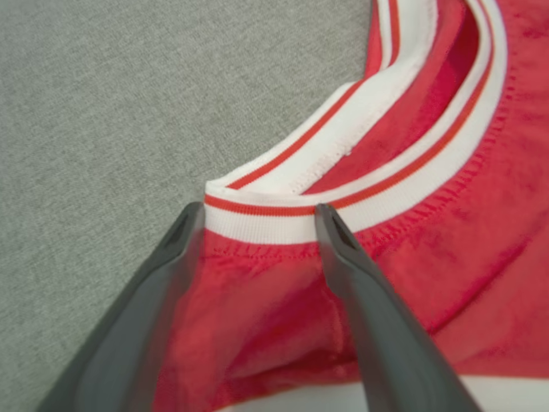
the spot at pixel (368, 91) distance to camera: 11 centimeters
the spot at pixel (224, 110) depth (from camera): 12 centimeters
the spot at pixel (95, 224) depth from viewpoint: 10 centimeters
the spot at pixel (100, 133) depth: 11 centimeters
